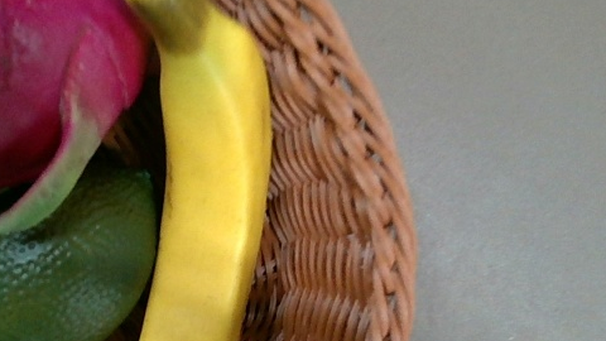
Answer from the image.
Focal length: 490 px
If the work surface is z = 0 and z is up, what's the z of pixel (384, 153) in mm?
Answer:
66
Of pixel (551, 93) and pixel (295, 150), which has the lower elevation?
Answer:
pixel (551, 93)
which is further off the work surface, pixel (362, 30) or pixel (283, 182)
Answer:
pixel (283, 182)
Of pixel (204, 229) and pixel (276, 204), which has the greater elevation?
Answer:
pixel (204, 229)
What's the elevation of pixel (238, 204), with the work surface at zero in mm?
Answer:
62
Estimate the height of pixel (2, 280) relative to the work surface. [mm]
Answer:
76
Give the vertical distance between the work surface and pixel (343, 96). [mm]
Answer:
65
